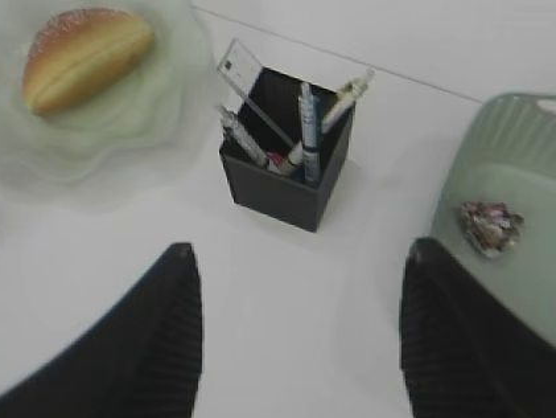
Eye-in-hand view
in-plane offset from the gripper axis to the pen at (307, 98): Right by 11mm; down by 84mm
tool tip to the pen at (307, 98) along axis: 284mm
